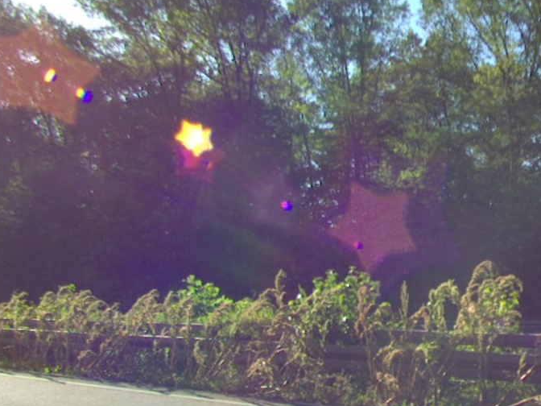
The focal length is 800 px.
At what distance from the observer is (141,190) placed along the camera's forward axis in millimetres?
53024

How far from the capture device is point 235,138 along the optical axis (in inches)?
2182

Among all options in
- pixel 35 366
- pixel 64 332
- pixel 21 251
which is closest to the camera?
pixel 64 332

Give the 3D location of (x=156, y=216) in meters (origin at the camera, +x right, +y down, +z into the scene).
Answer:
(-6.51, 0.86, 50.15)

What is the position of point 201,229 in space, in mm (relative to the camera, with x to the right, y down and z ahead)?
(-3837, 1560, 48773)

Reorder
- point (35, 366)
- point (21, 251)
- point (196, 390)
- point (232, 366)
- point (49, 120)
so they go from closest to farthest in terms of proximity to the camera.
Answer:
point (196, 390) → point (232, 366) → point (35, 366) → point (21, 251) → point (49, 120)

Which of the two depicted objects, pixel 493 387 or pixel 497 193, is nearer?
pixel 493 387

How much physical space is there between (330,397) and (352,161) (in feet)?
178

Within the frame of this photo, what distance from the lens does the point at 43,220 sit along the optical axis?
190 ft

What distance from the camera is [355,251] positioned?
42.9m

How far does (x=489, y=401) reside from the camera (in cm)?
982

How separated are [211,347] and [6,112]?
6432 centimetres

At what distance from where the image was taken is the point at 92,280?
53411 millimetres

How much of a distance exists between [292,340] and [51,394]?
4.11m

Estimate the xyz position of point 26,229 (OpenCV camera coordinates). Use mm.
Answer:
(-15809, 1904, 57911)

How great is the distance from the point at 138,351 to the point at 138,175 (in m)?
43.9

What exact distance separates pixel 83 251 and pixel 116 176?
570cm

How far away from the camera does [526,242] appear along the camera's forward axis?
34.6 meters

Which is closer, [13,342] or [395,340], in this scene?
[395,340]

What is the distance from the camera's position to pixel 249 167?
53536 mm

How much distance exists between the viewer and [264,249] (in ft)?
150

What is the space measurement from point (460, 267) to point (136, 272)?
22.7 m

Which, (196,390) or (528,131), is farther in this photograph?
(528,131)
